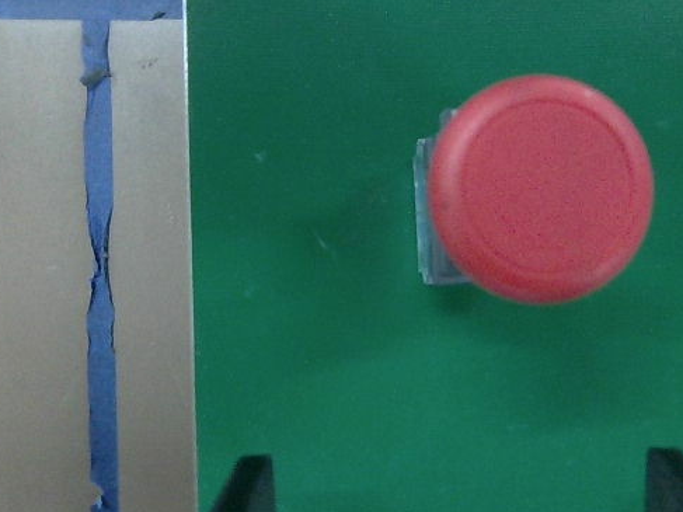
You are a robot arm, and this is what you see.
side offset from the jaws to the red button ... Right by 15 millimetres
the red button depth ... 129 millimetres
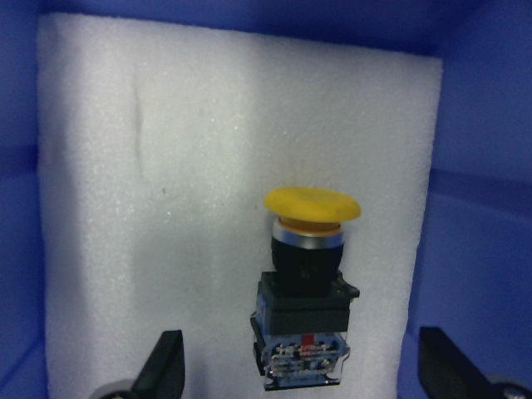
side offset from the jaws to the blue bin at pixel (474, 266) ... Right by 69 millimetres
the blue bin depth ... 153 millimetres
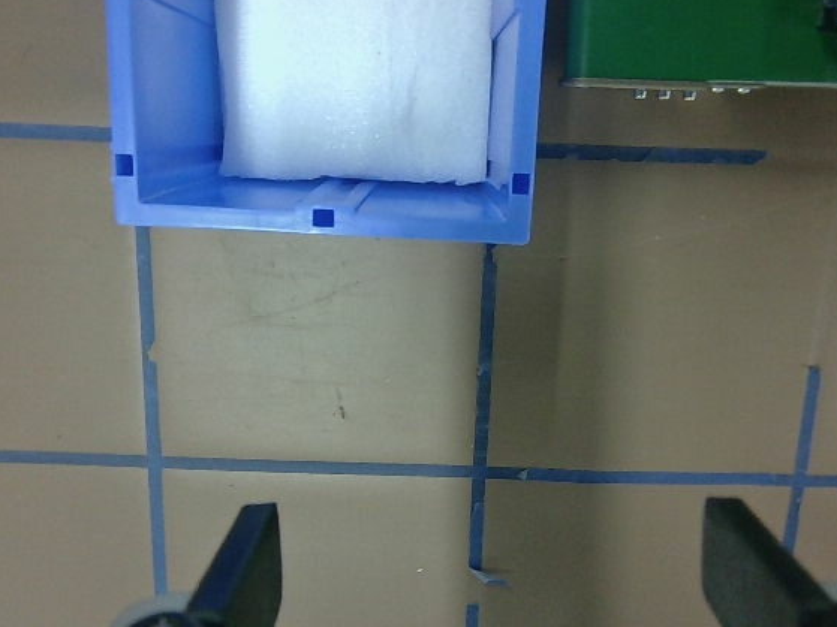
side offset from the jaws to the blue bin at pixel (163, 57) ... Left by 151 millimetres
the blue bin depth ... 353 millimetres
